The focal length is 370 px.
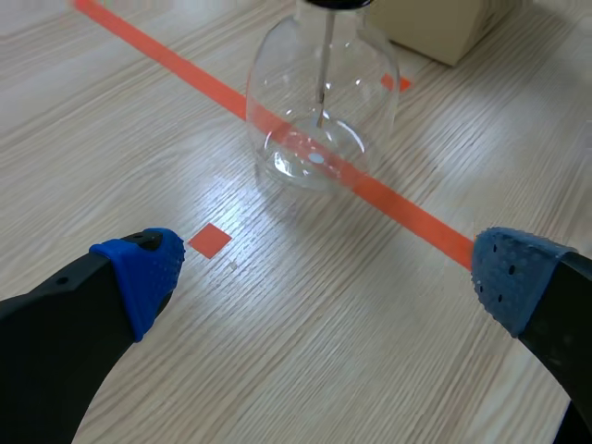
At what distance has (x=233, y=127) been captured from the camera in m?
0.281

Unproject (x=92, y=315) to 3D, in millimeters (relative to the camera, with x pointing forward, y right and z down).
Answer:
(78, -44, 19)

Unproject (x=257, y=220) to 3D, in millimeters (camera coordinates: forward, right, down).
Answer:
(238, -27, -6)

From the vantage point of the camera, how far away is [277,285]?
214 millimetres

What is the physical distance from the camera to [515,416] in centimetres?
18.0

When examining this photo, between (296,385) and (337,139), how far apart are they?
137mm

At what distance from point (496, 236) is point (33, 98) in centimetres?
35.2

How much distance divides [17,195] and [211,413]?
0.197m

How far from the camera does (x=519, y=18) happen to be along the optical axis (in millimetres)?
372

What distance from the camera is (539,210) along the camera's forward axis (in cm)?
24.7

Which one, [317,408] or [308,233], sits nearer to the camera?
[317,408]

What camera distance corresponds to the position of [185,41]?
339mm

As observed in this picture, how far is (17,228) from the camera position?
230 mm

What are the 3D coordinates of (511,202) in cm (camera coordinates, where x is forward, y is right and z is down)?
(25.0, 14.7, -1.9)

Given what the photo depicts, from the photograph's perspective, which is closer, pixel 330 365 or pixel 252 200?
pixel 330 365

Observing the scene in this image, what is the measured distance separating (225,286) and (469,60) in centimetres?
30.2

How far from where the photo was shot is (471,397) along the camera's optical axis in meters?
0.184

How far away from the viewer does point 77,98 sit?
295mm

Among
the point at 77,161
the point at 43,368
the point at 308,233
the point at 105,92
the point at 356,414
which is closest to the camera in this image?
the point at 43,368

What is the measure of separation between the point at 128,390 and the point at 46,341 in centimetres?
13.7

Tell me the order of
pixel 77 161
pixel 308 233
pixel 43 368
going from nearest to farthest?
1. pixel 43 368
2. pixel 308 233
3. pixel 77 161

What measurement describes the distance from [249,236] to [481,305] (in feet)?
0.475

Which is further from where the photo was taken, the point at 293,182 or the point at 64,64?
the point at 64,64
